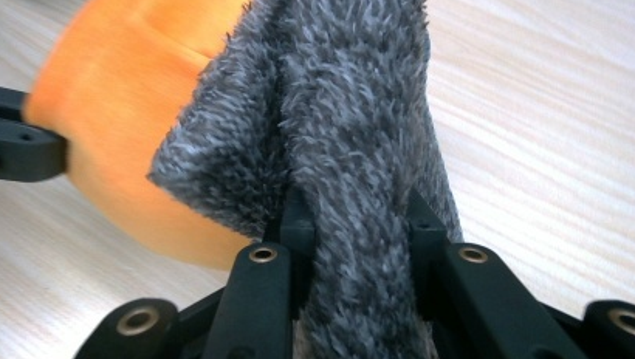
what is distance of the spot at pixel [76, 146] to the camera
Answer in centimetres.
12.0
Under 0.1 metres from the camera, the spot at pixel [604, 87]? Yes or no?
no
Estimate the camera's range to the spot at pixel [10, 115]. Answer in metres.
0.117
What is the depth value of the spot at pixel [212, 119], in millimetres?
81
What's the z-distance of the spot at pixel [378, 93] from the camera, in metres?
0.076
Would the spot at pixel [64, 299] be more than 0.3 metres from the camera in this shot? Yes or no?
no
